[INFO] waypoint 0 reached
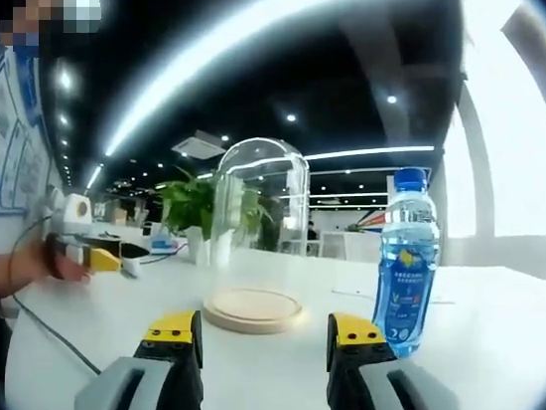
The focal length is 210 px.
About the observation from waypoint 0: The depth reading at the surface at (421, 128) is two hundred seventy-eight centimetres.
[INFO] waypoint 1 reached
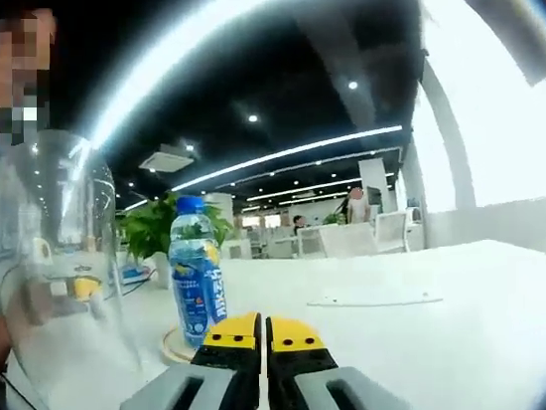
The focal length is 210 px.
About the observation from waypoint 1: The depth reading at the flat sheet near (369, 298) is thirty-nine centimetres.
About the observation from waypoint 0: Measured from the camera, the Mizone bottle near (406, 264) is sixteen centimetres away.
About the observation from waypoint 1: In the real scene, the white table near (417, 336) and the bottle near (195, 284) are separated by thirty-one centimetres, point to point.
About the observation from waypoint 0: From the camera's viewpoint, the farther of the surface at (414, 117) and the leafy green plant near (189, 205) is the surface at (414, 117).
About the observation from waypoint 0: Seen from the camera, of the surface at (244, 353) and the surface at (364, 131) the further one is the surface at (364, 131).
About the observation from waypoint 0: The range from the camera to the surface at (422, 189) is eighteen centimetres.
